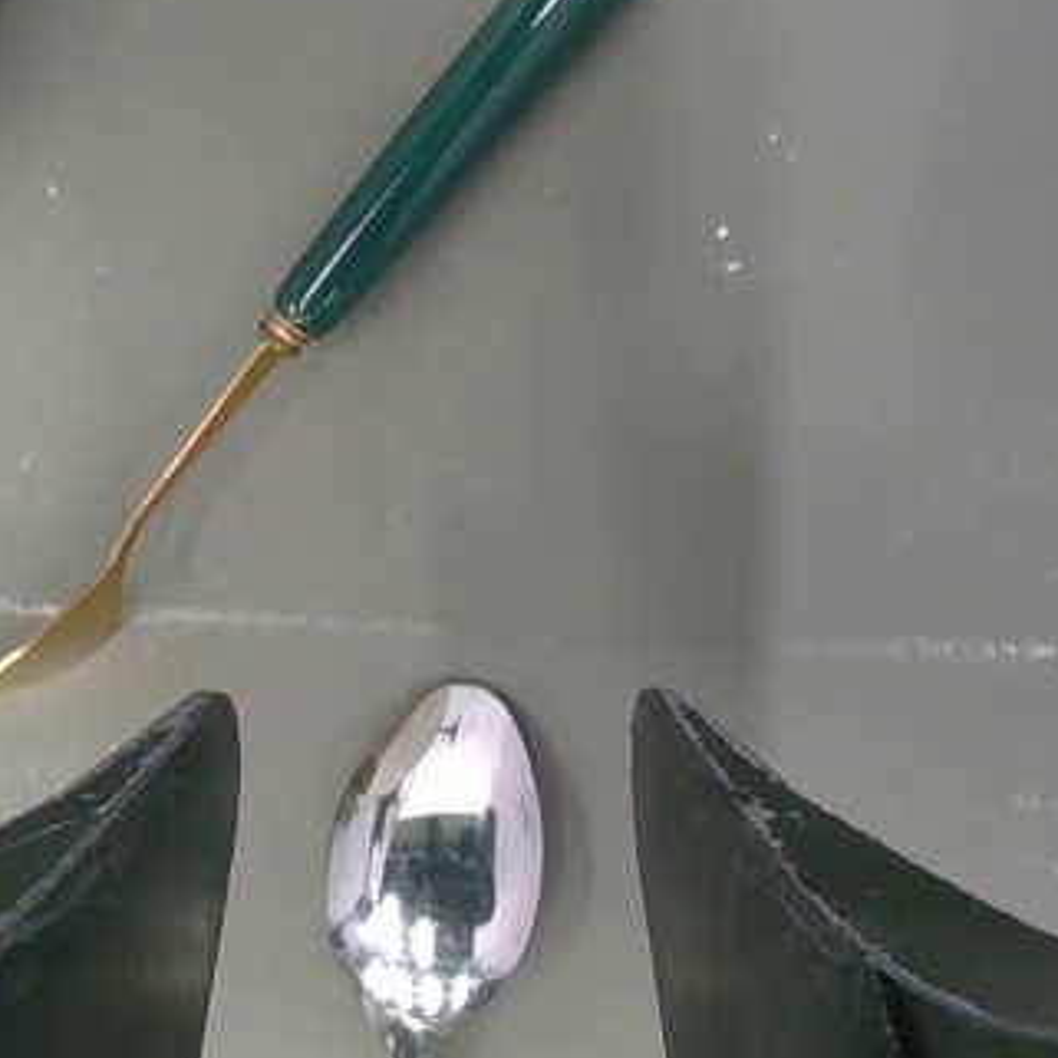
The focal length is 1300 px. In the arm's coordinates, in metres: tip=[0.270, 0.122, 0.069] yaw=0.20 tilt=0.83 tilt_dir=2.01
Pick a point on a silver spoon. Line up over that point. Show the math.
Silver spoon: pixel (440, 842)
Where the gripper would land: (527, 644)
Error right in the picture ≈ -0.013 m
Error up in the picture ≈ -0.031 m
Picture right, in the arm's axes = (cos(yaw), sin(yaw)) = (cos(0.20), sin(0.20)) = (0.980, 0.199)
Picture up, in the arm's axes = (-sin(yaw), cos(yaw)) = (-0.199, 0.980)
Move = error right · picture right + error up · picture up = -0.013 · (0.980, 0.199) + (-0.031) · (-0.199, 0.980) = (-0.007, -0.033) m
Goal = tip + move = (0.270, 0.122) + (-0.007, -0.033) = (0.263, 0.089) m
Length of the move = √((-0.007)² + (-0.033)²) = 0.034 m
Lined up before the move (within 0.02 m)? 0.034 ≥ 0.02, so no
